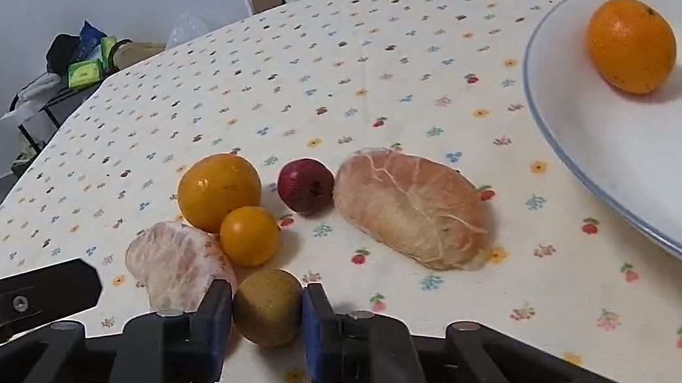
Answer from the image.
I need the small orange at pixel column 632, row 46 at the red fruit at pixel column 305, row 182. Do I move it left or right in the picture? Left
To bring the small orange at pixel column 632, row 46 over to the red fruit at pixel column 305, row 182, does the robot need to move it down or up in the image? Down
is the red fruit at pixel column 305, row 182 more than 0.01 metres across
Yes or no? Yes
